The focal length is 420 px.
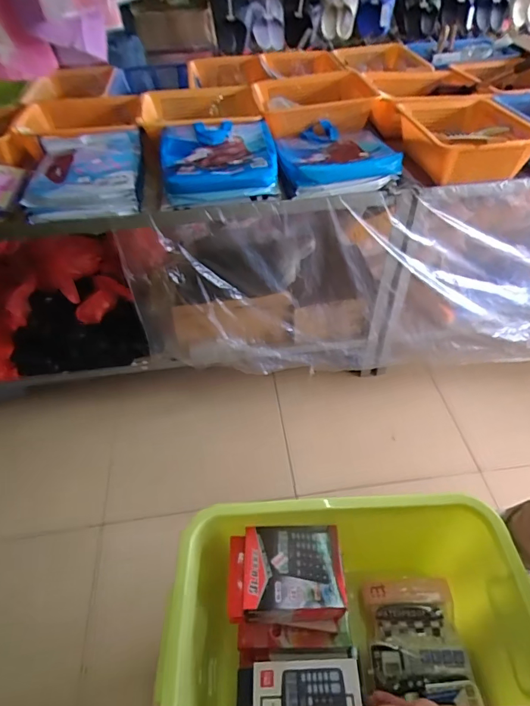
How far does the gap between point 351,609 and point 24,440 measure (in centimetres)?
115.9

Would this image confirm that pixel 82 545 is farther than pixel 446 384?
No

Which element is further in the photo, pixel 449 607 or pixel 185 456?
pixel 185 456

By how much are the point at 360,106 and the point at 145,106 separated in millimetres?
701

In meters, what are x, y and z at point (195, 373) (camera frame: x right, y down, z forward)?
(-0.254, 0.075, 1.533)

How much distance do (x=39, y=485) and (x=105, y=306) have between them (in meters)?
0.62

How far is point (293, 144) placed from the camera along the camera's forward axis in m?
1.25

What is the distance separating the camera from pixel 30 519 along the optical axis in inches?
51.23

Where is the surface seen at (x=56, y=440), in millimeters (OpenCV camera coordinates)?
(-707, 298, 1432)

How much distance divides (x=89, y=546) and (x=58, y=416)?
1.478 feet

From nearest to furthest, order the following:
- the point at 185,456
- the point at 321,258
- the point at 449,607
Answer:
the point at 449,607 < the point at 321,258 < the point at 185,456

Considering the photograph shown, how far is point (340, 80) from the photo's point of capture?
145.9 centimetres

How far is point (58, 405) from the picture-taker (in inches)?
58.80

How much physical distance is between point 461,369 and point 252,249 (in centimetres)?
100.8

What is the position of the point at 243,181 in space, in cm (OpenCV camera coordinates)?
(-5.3, -41.9, 103.4)

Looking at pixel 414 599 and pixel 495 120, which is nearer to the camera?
pixel 414 599

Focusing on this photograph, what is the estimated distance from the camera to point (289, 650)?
0.69 m

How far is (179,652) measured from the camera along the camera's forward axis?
0.57 metres

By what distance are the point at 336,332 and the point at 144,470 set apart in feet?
2.68

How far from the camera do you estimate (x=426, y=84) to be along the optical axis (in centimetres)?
152.1

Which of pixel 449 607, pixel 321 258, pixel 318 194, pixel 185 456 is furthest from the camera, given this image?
pixel 185 456

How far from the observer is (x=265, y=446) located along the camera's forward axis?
1495mm

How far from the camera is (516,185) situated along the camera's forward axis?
45.31 inches
